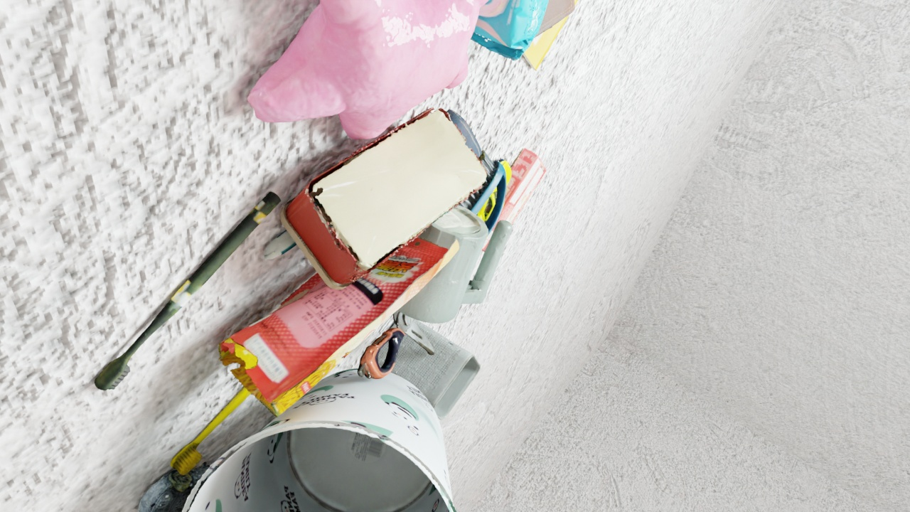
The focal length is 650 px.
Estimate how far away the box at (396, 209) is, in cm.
54.8
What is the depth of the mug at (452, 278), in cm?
68.4
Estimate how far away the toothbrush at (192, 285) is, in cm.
48.3
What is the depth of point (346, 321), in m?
0.538
